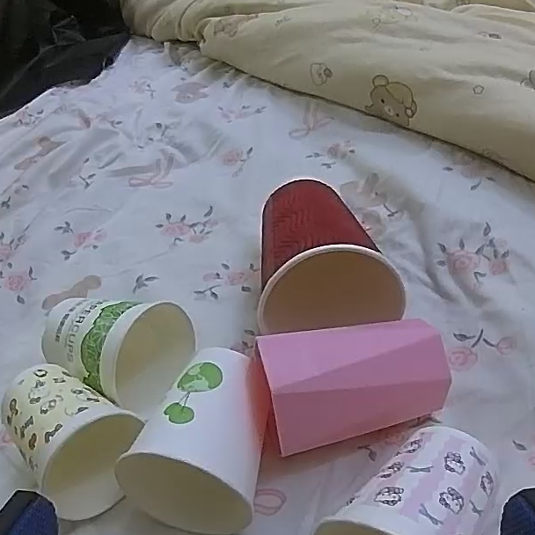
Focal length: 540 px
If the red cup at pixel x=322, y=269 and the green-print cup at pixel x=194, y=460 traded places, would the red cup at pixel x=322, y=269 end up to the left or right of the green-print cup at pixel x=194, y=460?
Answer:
left
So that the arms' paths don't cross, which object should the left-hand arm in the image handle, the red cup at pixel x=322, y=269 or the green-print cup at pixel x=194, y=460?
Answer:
the green-print cup
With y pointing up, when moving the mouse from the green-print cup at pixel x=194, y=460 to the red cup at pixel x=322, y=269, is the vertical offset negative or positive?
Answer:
positive
